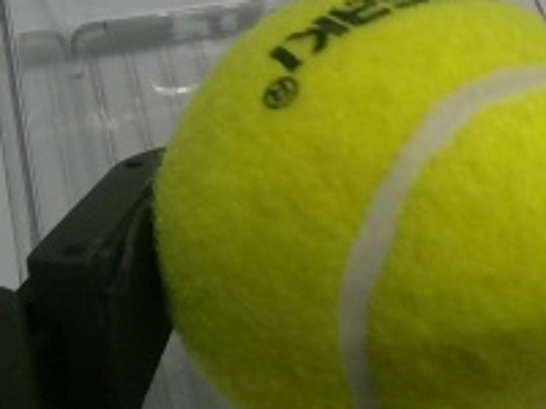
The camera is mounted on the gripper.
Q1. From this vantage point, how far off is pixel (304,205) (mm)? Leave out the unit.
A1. 61

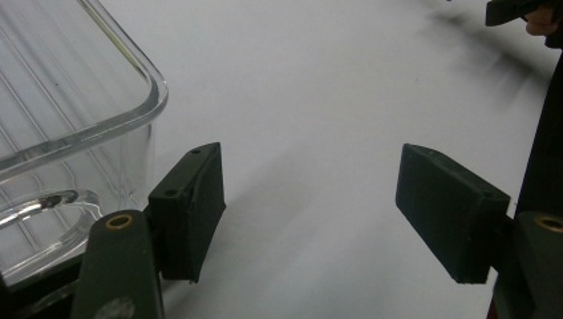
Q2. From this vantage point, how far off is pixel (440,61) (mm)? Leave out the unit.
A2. 281

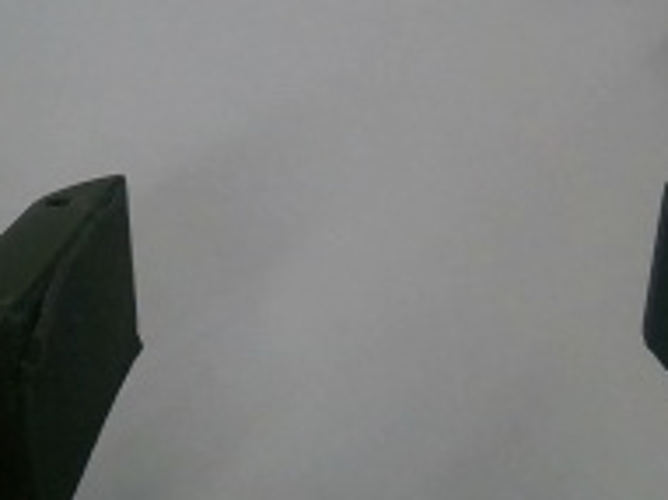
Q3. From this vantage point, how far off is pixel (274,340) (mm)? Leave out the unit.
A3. 171

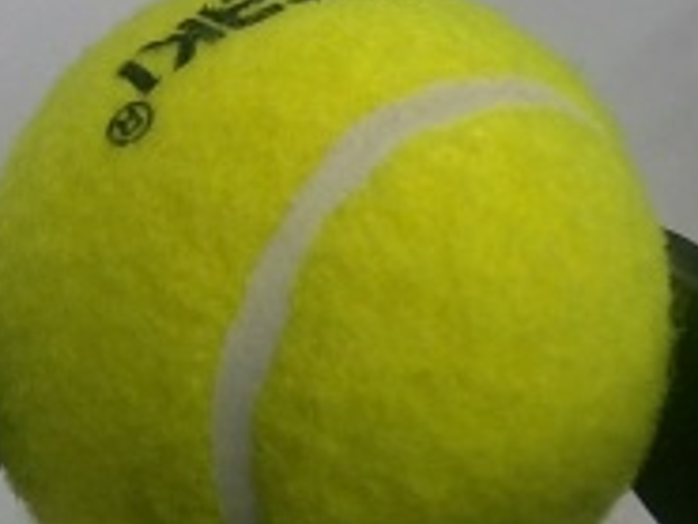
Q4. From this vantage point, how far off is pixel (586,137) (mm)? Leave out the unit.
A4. 72

